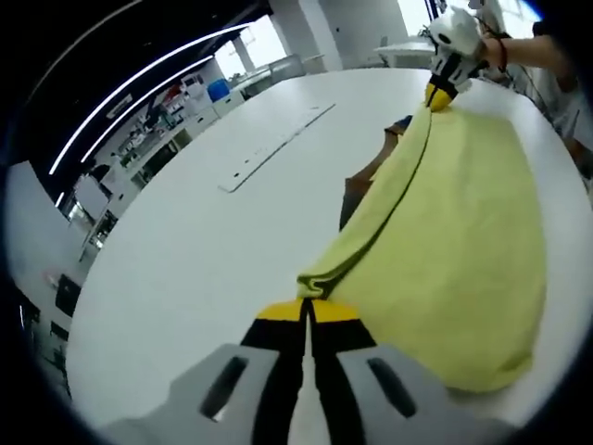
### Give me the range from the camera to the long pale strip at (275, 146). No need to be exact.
0.32 m

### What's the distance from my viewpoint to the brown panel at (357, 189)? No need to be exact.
0.18 m

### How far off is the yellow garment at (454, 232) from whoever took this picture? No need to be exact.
0.12 m

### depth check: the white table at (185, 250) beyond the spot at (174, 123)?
no

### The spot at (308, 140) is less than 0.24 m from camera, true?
no

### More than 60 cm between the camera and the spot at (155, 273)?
no

